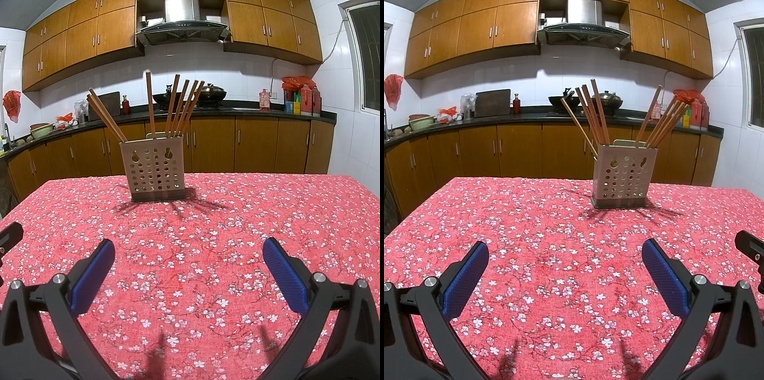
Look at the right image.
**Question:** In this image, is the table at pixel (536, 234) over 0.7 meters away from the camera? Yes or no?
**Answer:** No.

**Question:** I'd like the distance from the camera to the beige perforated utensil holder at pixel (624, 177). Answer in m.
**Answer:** About 0.39 meters.

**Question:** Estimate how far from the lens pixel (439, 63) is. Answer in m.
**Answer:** About 1.20 meters.

